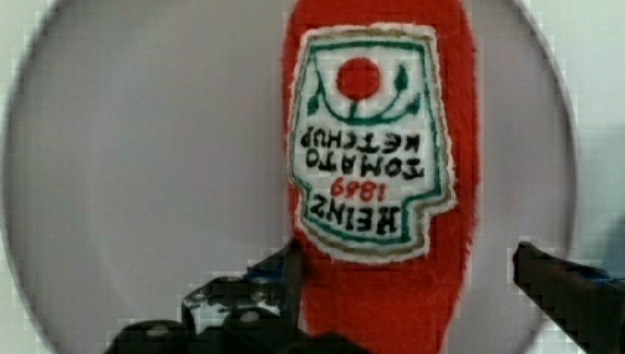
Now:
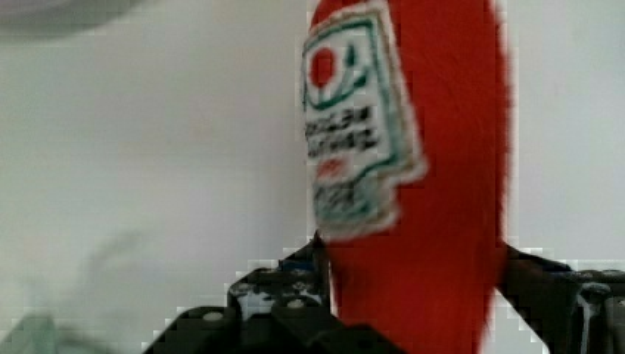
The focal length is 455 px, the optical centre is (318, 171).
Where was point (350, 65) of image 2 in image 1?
moved
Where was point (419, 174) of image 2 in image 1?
moved
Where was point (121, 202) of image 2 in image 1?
out of view
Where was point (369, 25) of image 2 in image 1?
moved
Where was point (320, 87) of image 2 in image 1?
moved
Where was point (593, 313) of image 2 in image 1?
on the gripper
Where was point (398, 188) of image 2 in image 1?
moved
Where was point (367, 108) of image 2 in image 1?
moved
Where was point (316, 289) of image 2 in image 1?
on the gripper
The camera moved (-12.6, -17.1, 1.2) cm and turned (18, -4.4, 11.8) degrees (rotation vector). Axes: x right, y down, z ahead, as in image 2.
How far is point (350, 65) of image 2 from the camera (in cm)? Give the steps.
Match in image 1: it moved, so can't triangulate
Depth by eye ≈ 14.0 cm
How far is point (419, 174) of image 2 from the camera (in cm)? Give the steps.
Match in image 1: it moved, so can't triangulate
Depth by eye ≈ 13.8 cm
